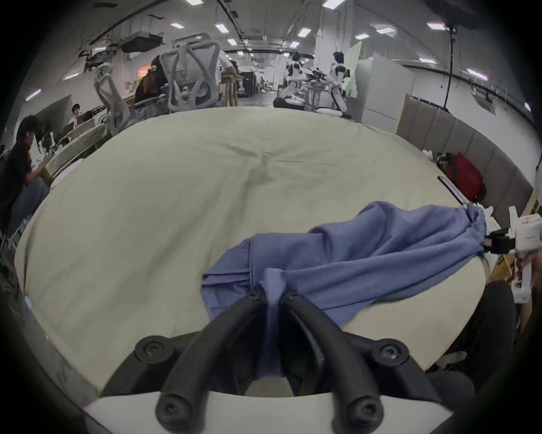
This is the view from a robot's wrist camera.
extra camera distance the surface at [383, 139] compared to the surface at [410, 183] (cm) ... 31.5
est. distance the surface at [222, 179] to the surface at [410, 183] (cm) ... 42.1
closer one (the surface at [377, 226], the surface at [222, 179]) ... surface at [377, 226]
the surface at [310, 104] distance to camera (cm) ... 326.4
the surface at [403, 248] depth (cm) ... 13.7
